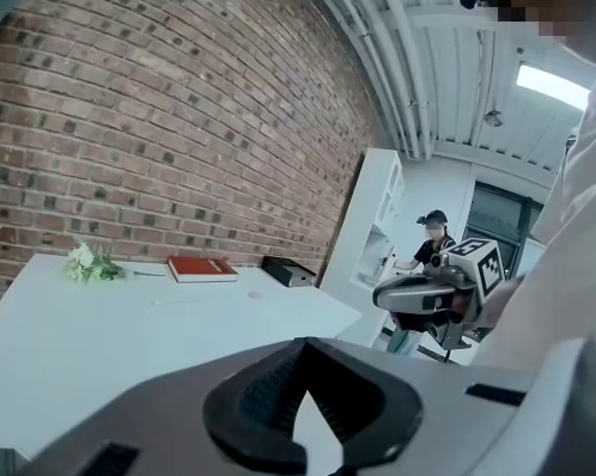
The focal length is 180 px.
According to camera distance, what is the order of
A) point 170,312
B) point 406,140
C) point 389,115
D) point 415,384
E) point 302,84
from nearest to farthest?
point 415,384 < point 170,312 < point 302,84 < point 389,115 < point 406,140

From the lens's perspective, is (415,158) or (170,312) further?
(415,158)

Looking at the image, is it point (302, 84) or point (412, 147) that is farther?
point (412, 147)

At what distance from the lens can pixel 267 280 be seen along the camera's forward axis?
0.888m

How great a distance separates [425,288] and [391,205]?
1.694 meters

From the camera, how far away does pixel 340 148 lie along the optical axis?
1293 mm

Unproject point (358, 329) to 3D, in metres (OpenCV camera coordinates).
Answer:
(0.489, 0.740, 1.318)

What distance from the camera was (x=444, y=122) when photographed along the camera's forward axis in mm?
1717

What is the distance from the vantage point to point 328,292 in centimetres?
150.3

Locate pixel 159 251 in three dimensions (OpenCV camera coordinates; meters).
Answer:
(-0.547, 0.049, 0.616)

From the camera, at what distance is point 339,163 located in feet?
4.385

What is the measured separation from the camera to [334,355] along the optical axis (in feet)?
0.265

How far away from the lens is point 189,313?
426 mm

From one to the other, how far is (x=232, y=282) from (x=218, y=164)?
0.502 metres

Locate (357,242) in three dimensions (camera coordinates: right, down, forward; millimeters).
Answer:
(482, 32, 1427)

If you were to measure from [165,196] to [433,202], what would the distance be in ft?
9.292

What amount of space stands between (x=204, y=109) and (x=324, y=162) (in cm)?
83.6

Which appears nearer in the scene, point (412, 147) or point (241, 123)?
point (241, 123)

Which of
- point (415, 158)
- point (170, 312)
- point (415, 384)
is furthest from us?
point (415, 158)

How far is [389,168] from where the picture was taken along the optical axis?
1.348 meters

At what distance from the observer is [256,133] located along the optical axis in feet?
2.550

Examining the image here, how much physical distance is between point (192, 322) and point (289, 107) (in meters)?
1.041

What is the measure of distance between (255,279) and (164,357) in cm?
58.3
